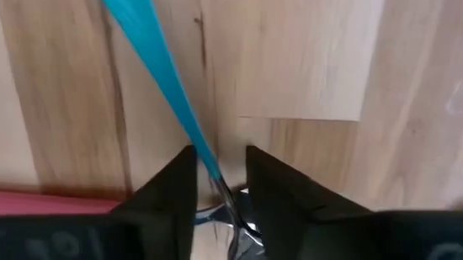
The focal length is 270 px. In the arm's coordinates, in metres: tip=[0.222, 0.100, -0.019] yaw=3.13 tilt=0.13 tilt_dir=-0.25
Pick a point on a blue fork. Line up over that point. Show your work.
Blue fork: at (152, 50)
Spot straight below the gripper: (226, 155)
Error right in the picture ~ -0.023 m
Error up in the picture ~ 0.043 m
Picture right, in the arm's axes = (cos(yaw), sin(yaw)) = (cos(3.13), sin(3.13)) = (-1.000, 0.012)
Picture up, in the arm's axes = (-sin(yaw), cos(yaw)) = (-0.012, -1.000)
Move = error right * picture right + error up * picture up = -0.023 * (-1.000, 0.012) + 0.043 * (-0.012, -1.000) = (0.022, -0.043) m
Goal = tip + move = (0.222, 0.100) + (0.022, -0.043) = (0.244, 0.057) m
Length of the move = sqrt(0.022**2 + (-0.043)**2) = 0.048 m
Lined up before moving (within 0.02 m)? 0.048 >= 0.02, so no
